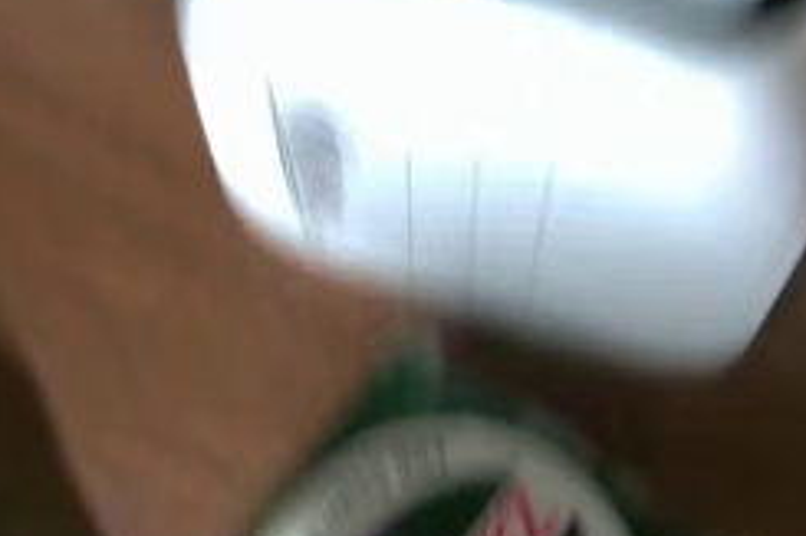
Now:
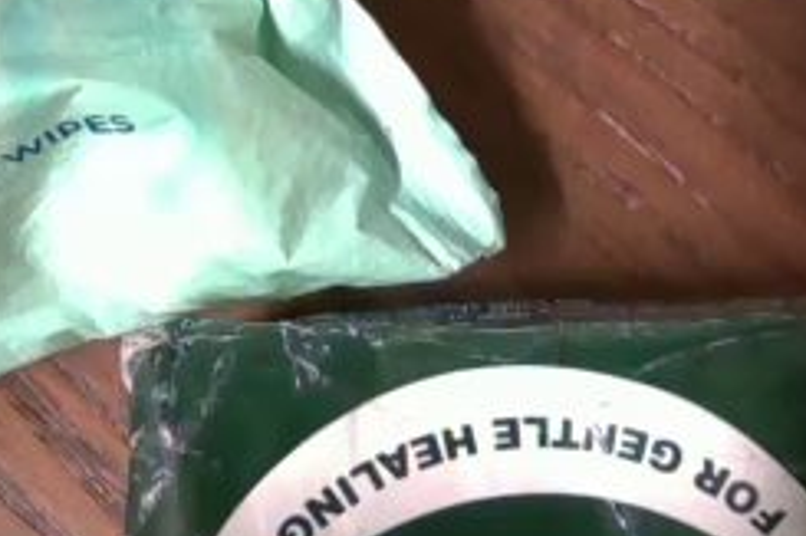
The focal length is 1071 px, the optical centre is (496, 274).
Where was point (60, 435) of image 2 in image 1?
out of view
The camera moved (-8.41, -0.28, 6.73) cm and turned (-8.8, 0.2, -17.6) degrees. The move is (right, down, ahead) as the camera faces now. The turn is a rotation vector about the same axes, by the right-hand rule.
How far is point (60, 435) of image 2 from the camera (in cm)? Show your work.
Same point in image 1: out of view, so can't triangulate
Estimated depth ≈ 10.2 cm
